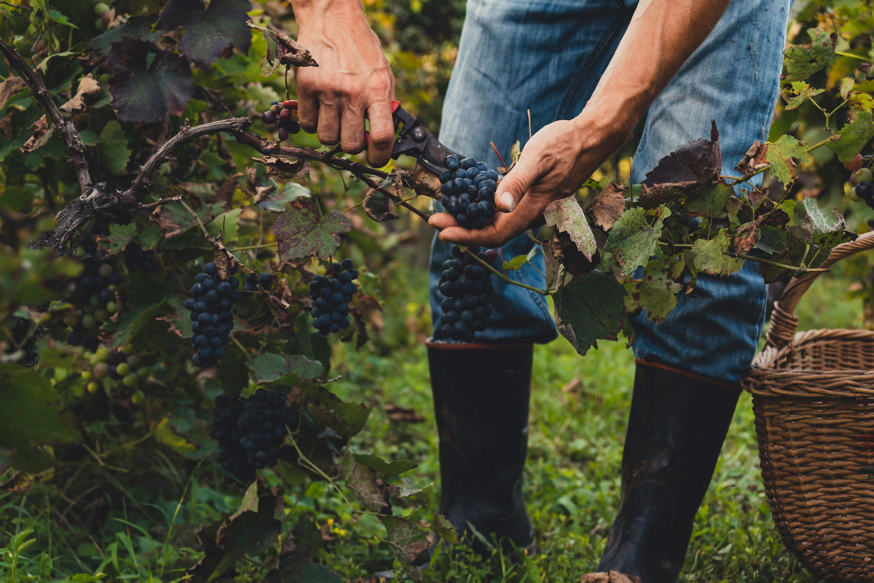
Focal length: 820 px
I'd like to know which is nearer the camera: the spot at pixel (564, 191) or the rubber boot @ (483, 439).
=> It looks like the spot at pixel (564, 191) is nearer.
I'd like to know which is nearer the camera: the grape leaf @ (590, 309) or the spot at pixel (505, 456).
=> It looks like the grape leaf @ (590, 309) is nearer.
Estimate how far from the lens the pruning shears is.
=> Estimated at 94.1 cm.
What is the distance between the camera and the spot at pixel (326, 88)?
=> About 89.5 cm from the camera.
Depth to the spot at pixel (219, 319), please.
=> Estimated at 94.2 cm.
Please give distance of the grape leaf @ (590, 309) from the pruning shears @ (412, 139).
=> 28.1 cm
